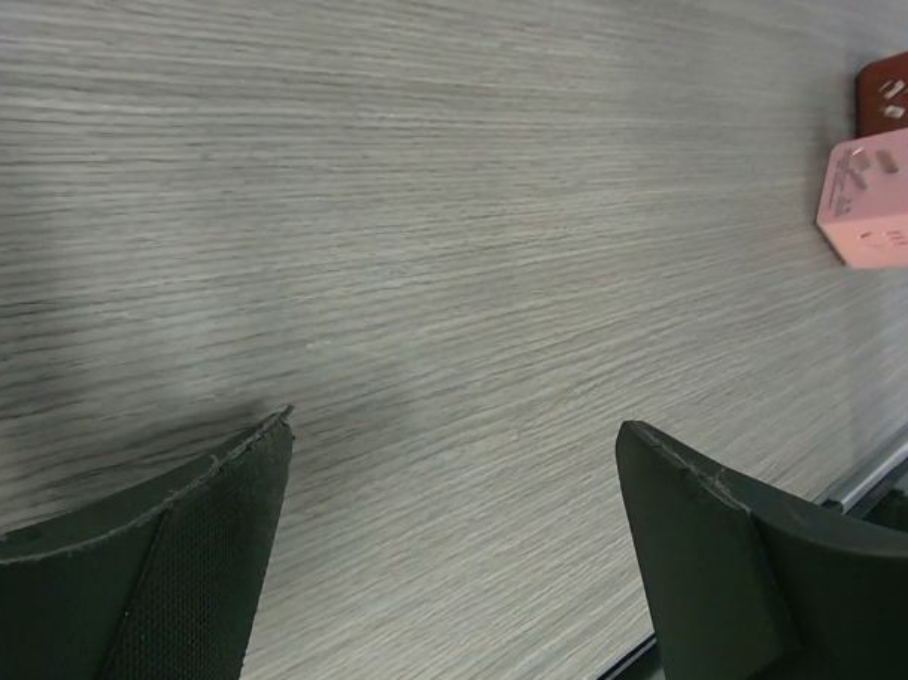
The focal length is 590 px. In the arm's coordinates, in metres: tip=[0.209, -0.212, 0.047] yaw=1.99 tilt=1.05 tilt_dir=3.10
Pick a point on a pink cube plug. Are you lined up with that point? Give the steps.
Pink cube plug: at (883, 205)
Where the gripper would land if it went straight down: (387, 422)
Offset right in the image ~ 0.298 m
Offset up in the image ~ 0.108 m
Image right, in the arm's axes = (cos(yaw), sin(yaw)) = (cos(1.99), sin(1.99)) = (-0.407, 0.913)
Image up, in the arm's axes = (-sin(yaw), cos(yaw)) = (-0.913, -0.407)
Move = offset right * image right + offset up * image up = 0.298 * (-0.407, 0.913) + 0.108 * (-0.913, -0.407) = (-0.220, 0.228) m
Goal = tip + move = (0.209, -0.212) + (-0.220, 0.228) = (-0.011, 0.016) m
Length of the move = sqrt((-0.220)**2 + 0.228**2) = 0.317 m
Lined up (within 0.02 m)? 0.317 >= 0.02, so no
